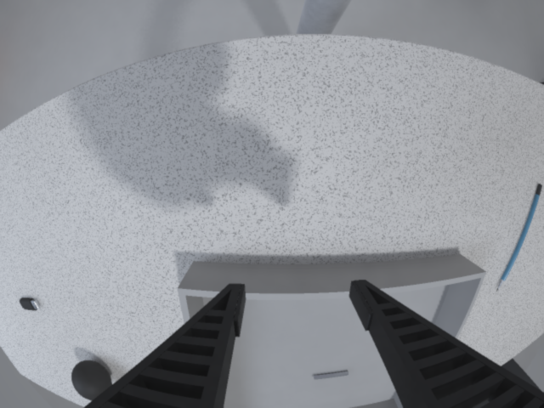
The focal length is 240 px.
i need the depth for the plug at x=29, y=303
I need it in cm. Around 18.4 centimetres.
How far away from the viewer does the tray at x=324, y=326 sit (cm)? Somewhere near 19.1 centimetres.
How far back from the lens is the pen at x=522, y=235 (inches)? Depth: 7.0 inches.
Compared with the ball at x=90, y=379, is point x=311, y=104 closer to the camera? yes
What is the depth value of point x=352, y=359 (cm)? Around 20.4 centimetres.
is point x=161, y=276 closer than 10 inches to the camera yes
